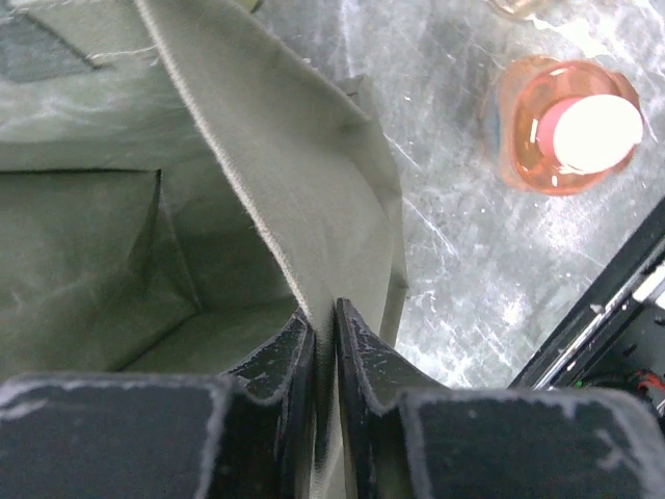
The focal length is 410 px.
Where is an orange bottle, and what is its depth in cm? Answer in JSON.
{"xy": [566, 122], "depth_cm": 15.9}
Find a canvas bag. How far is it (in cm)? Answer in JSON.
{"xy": [197, 189], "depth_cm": 42.8}
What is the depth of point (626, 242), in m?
0.35
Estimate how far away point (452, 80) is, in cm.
34.4
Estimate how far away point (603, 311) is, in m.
0.38
